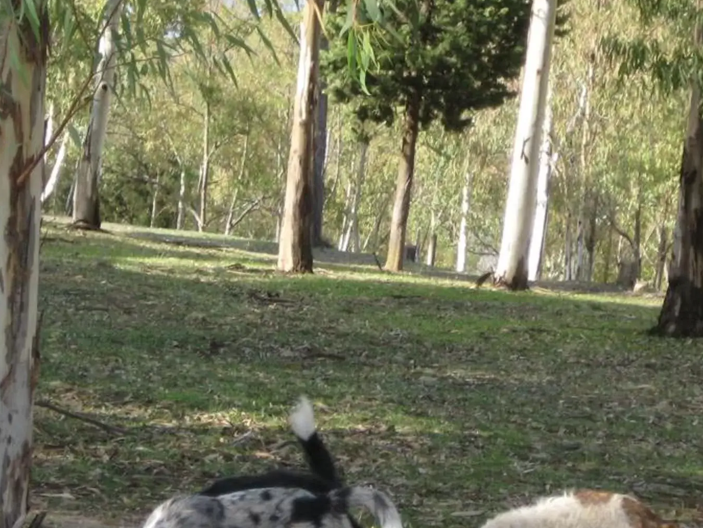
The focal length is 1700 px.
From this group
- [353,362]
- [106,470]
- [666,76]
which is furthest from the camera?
[666,76]

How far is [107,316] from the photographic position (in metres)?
17.5

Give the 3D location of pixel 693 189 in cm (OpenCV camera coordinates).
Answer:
(413, -90, 2054)

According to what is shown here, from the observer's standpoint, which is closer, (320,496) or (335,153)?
(320,496)

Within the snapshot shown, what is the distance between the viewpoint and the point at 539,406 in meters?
14.2

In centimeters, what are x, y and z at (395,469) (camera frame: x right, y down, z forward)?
(28, 128, 1078)

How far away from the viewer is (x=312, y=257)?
84.7ft

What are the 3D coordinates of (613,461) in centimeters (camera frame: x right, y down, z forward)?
(178, 133, 1169)

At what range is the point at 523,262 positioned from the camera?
2666 centimetres

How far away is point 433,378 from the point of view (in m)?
15.4

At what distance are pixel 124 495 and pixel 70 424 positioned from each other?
212 centimetres

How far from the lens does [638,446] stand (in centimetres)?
1244

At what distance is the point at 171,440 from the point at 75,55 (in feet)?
15.5

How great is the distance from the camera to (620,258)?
66462mm

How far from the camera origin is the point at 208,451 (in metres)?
10.8

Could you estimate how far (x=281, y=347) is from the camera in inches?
648

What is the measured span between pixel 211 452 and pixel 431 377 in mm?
4935

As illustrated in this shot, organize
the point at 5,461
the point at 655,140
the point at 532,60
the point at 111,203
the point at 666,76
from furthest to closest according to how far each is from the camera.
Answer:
the point at 111,203
the point at 655,140
the point at 532,60
the point at 666,76
the point at 5,461

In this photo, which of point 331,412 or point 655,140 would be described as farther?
point 655,140

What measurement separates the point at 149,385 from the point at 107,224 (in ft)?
74.6

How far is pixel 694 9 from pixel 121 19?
45.9 feet

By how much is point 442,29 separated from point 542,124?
13.3 ft

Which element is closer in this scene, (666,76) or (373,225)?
(666,76)
